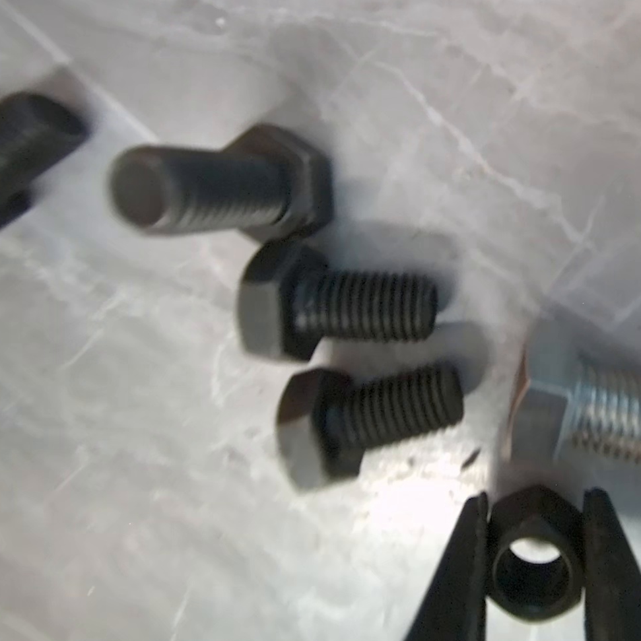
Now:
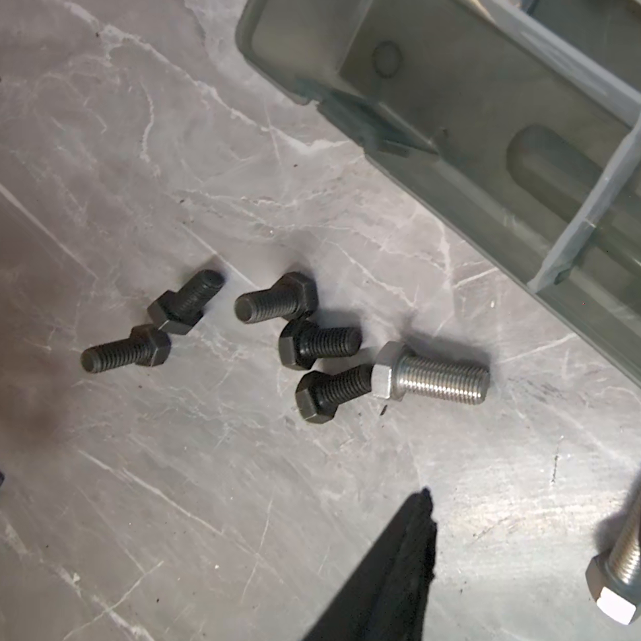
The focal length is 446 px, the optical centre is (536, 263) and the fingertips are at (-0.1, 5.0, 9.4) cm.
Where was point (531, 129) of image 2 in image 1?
out of view
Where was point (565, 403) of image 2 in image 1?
out of view
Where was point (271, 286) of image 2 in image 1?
[220, 150]
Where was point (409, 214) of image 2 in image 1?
[609, 16]
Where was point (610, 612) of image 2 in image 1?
out of view
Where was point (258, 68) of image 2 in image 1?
out of view
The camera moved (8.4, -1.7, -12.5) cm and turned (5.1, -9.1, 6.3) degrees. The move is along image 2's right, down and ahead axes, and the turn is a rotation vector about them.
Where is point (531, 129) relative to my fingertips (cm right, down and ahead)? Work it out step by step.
Same point in image 1: out of view, so can't triangulate
Estimated depth ≈ 18.6 cm
Right of the camera ≈ -0.2 cm
Down from the camera ≈ -5.2 cm
From the fingertips = (right, down, depth) − fingertips = (-0.2, -5.2, 18.6) − (-0.1, 5.0, 9.4) = (-0.1, -10.2, 9.2) cm
Between the fingers? no
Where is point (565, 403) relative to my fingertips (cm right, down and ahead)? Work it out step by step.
Same point in image 1: out of view, so can't triangulate
Estimated depth ≈ 19.9 cm
Right of the camera ≈ 1.3 cm
Down from the camera ≈ 5.8 cm
From the fingertips = (right, down, depth) − fingertips = (1.3, 5.8, 19.9) − (-0.1, 5.0, 9.4) = (1.4, 0.8, 10.5) cm
Between the fingers? no
